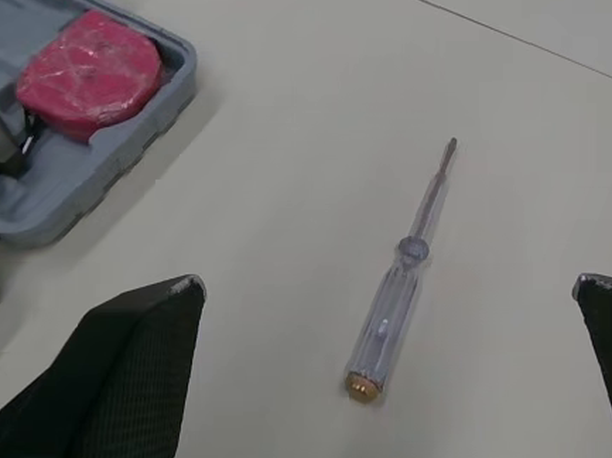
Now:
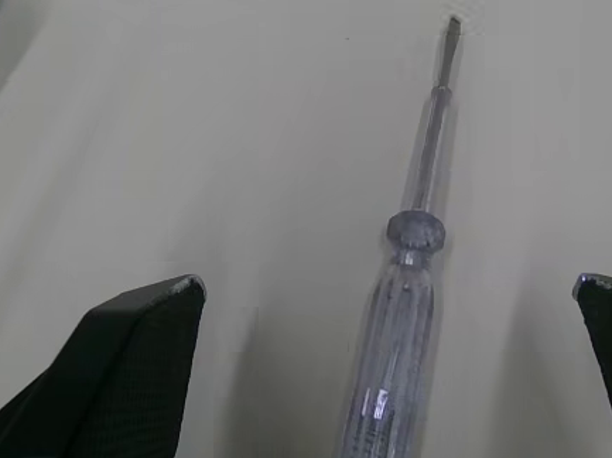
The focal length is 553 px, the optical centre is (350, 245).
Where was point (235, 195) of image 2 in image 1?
[320, 213]
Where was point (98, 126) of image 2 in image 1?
[251, 164]
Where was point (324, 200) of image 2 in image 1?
[367, 223]
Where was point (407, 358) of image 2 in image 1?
[399, 306]
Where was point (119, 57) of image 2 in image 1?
[266, 128]
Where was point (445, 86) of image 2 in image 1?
[444, 173]
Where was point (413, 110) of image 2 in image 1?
[423, 184]
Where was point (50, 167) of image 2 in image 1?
[224, 182]
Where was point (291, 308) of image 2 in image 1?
[343, 274]
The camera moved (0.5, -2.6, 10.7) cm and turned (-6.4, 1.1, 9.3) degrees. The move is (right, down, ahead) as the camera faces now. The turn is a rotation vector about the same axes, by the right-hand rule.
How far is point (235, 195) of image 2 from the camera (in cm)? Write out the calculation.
Match in image 1: (320, 213)
Lens distortion: small
Without the rotation = (320, 213) rotated by (6.4, -1.1, -9.3) degrees = (299, 157)
Disparity in x = 299 - 235 = 64 px
Pixels from centre = 299 - 350 = -51 px
Depth = (focal length × move right - pixels from centre × move ahead) / disparity = (553 × 0.5 - (-51) × 10.7) / 64 = (276.5 - (-545.7)) / 64 = 822.2 / 64 = 12.8 cm
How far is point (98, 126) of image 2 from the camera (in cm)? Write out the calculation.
Match in image 1: (251, 164)
Lens distortion: small
Without the rotation = (251, 164) rotated by (6.4, -1.1, -9.3) degrees = (221, 118)
Disparity in x = 221 - 98 = 123 px
Pixels from centre = 221 - 350 = -129 px
Depth = (focal length × move right - pixels from centre × move ahead) / disparity = (553 × 0.5 - (-129) × 10.7) / 123 = (276.5 - (-1380.3)) / 123 = 1656.8 / 123 = 13.5 cm
